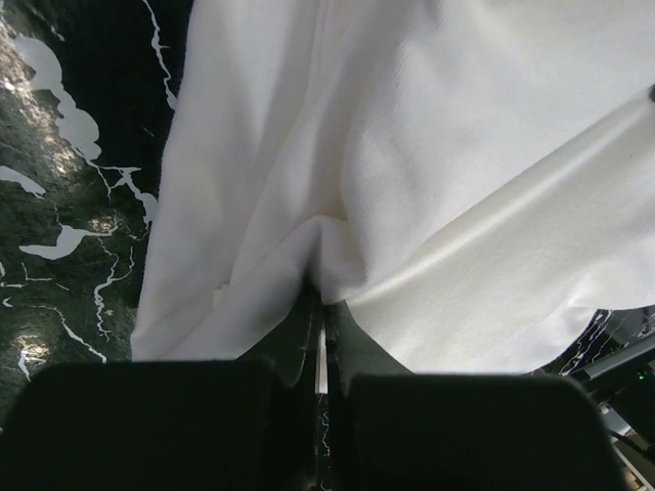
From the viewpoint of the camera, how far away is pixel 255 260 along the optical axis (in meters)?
0.12

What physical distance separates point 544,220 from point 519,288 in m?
0.03

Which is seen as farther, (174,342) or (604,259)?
(604,259)

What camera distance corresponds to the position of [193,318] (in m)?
0.13

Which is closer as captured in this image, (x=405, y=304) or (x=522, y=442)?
(x=522, y=442)

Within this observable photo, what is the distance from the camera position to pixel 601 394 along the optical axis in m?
0.46

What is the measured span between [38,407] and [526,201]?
14.7cm

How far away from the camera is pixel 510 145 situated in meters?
0.12

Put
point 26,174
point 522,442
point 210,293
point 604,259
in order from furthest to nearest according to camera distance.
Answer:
point 604,259 → point 210,293 → point 26,174 → point 522,442

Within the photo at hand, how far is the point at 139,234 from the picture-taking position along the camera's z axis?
0.387 ft

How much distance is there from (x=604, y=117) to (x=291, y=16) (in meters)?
0.11

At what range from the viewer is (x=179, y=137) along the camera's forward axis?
0.10 m

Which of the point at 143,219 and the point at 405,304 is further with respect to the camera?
the point at 405,304

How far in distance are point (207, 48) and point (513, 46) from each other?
0.250 feet

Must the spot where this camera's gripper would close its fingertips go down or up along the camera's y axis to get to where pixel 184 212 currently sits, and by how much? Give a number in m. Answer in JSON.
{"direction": "up", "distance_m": 0.030}

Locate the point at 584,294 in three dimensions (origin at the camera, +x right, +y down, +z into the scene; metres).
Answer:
(0.112, 0.020, 0.173)

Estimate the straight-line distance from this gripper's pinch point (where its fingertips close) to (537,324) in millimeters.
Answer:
108

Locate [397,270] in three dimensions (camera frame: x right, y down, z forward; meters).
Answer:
(0.023, 0.007, 0.136)

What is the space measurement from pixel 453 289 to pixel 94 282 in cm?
12.2

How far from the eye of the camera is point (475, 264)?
146 millimetres

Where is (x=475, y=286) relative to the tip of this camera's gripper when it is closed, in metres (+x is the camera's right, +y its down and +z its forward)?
(0.057, -0.005, 0.001)

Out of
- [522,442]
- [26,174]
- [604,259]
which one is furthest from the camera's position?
[604,259]

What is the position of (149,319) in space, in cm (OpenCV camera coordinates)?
(-5.8, 2.3, 12.9)

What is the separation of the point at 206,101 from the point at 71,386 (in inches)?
3.15

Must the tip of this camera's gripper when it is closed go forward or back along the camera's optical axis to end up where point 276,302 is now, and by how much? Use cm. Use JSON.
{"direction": "back", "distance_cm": 3.0}

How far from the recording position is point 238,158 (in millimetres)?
108

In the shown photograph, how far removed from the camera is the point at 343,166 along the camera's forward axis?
4.17 inches
